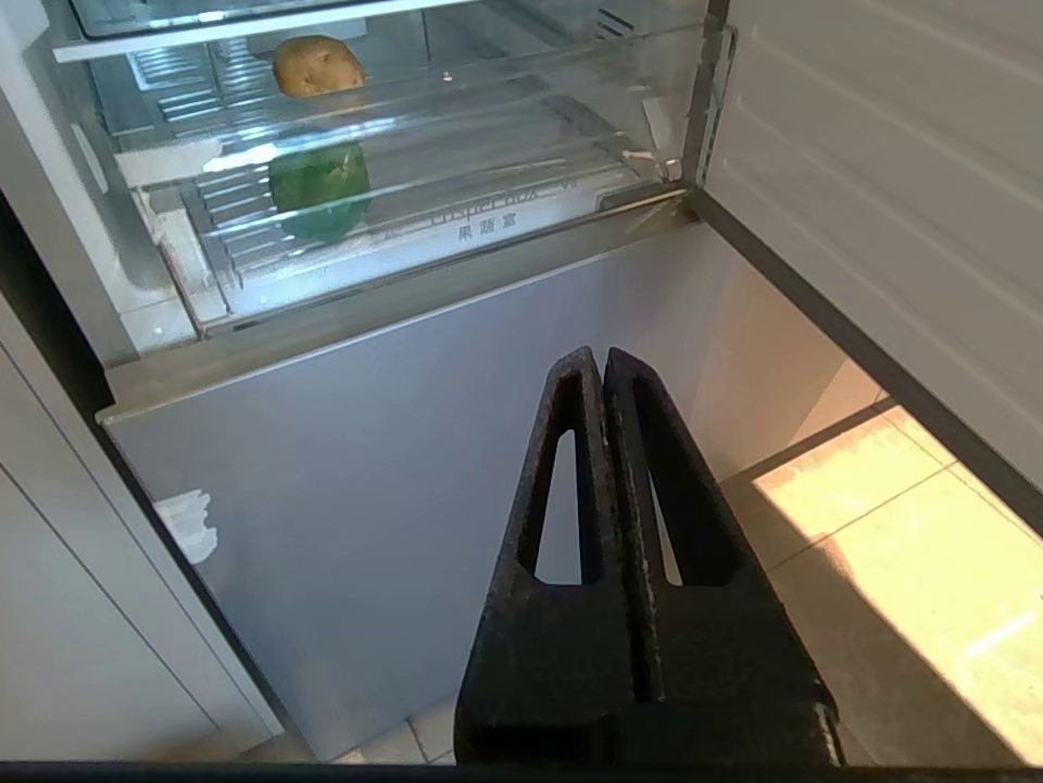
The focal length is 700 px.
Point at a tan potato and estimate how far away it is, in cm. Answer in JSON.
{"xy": [318, 65], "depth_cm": 52.5}
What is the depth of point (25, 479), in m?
0.590
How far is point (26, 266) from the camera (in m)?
0.503
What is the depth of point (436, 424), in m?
0.696
